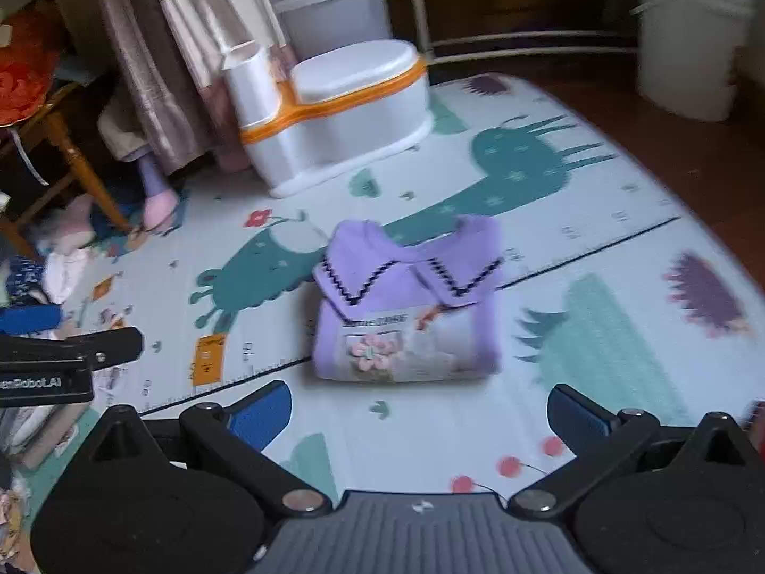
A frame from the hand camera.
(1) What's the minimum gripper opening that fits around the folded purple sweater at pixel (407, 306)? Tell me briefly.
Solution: The folded purple sweater at pixel (407, 306): about 199 mm.
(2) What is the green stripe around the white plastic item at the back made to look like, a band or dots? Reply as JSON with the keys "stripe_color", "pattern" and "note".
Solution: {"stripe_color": "orange", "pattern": "band", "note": "The stripe is orange, not green."}
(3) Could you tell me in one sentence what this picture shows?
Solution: A gripper with blue pads reaches toward a folded purple garment on a mat printed with cartoon animals and plants, with a white and orange plastic item and some clutter behind it.
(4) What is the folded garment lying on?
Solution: The folded garment is lying on a pale mat printed with cartoon animals and plants.
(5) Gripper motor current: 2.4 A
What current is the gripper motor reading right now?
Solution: The gripper motor current reads 2.4 A.
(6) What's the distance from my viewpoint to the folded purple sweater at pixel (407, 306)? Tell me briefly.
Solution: Approximately 428 mm.
